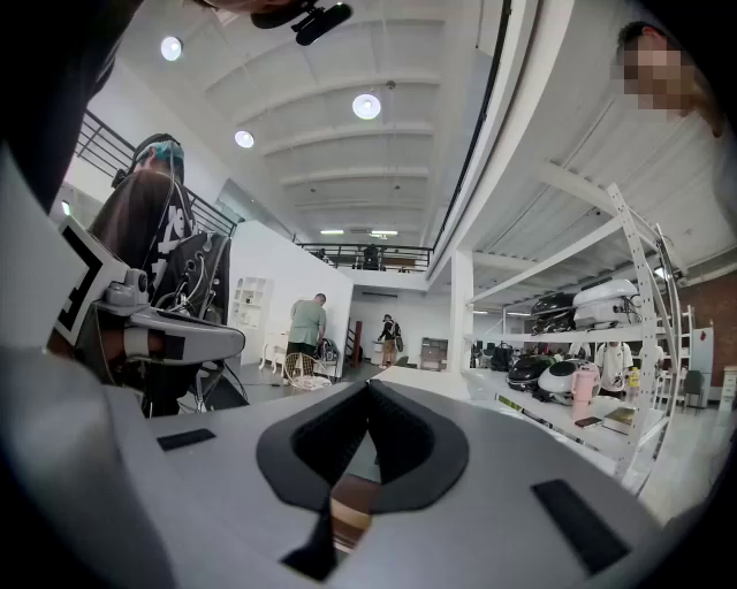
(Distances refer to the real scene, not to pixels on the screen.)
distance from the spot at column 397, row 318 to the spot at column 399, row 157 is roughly 4.43 metres
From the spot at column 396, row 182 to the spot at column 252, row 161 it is 4.29 metres.
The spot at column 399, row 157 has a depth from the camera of 3.81 metres.
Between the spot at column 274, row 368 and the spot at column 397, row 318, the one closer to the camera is the spot at column 274, row 368.
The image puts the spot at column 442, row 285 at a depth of 4.14 metres.
